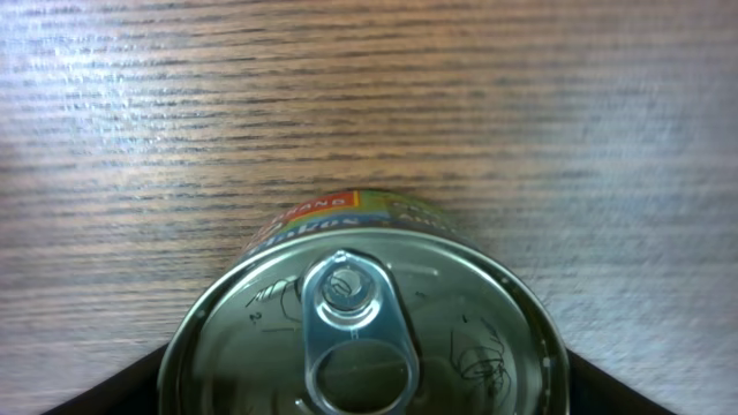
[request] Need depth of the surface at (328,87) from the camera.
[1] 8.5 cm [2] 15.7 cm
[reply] [1] 8.5 cm
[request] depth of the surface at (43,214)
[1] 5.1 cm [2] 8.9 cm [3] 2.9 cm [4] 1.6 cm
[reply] [2] 8.9 cm
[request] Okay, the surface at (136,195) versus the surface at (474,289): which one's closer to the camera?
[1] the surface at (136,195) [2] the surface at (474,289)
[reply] [2] the surface at (474,289)
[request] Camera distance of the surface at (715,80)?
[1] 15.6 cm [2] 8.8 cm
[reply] [2] 8.8 cm
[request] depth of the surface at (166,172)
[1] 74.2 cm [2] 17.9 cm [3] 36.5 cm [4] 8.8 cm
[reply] [4] 8.8 cm
